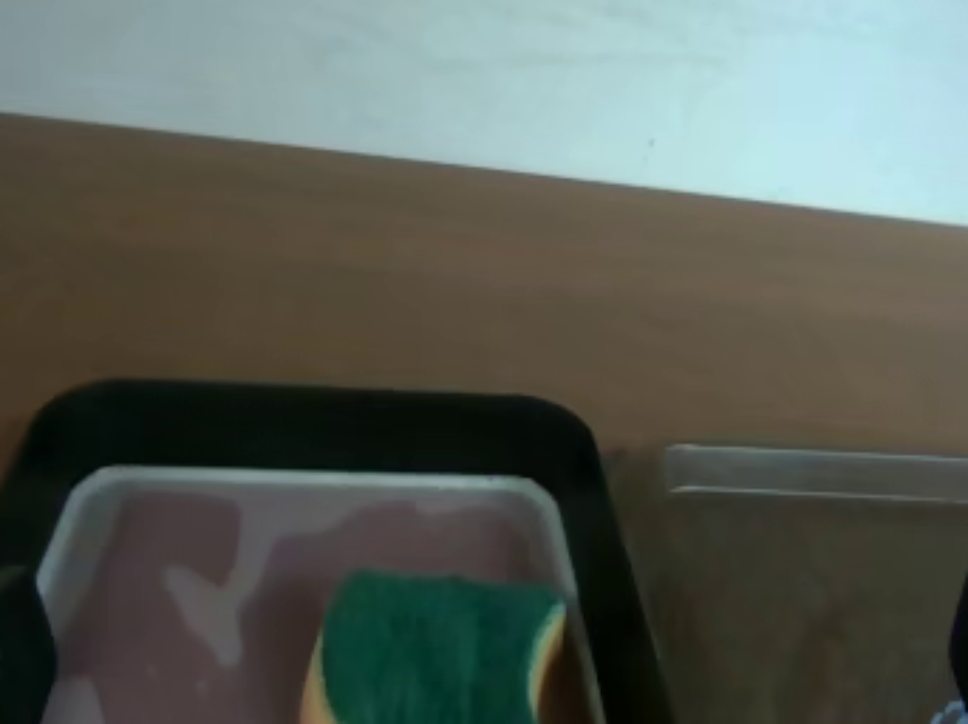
Prompt: Which horizontal and vertical shift centers the end effector on the sponge in mm?
Response: left: 21, down: 128

Prompt: What is the depth gap between the gripper fingertips and the sponge, along the approach direction only in mm? Leave out the unit.
Response: 110

